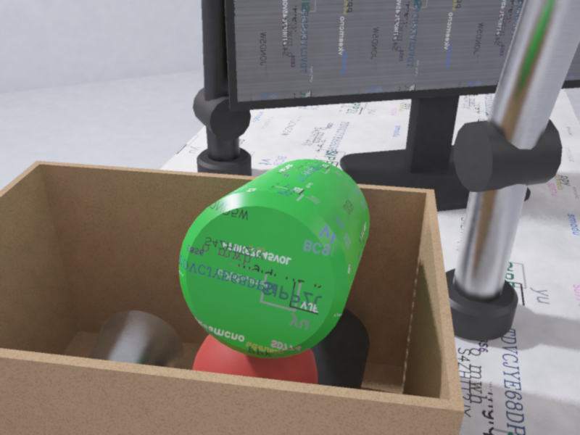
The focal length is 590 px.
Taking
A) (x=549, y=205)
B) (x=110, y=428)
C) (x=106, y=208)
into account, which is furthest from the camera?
(x=549, y=205)

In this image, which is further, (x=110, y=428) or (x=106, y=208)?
(x=106, y=208)

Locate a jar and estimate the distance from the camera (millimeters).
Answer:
(276,259), 276 millimeters

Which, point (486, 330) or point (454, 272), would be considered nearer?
point (486, 330)

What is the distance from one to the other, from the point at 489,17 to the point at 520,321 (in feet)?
1.20

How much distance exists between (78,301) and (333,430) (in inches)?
12.72

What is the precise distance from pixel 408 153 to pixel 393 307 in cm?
37.5

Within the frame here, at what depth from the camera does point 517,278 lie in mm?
613

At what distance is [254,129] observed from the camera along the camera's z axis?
3.131 feet

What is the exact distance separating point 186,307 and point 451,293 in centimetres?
23.6

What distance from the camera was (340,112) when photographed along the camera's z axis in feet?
3.37

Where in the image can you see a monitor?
(377, 68)

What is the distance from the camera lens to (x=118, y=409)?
27.9 centimetres

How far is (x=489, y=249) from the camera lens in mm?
494

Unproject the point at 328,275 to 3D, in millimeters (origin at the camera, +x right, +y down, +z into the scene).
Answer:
(18, 27, 272)

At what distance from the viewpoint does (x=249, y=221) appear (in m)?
0.28

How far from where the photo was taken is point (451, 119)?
0.77 meters

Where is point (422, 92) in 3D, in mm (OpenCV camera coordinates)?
(164, -155, 731)

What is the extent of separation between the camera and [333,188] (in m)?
0.33
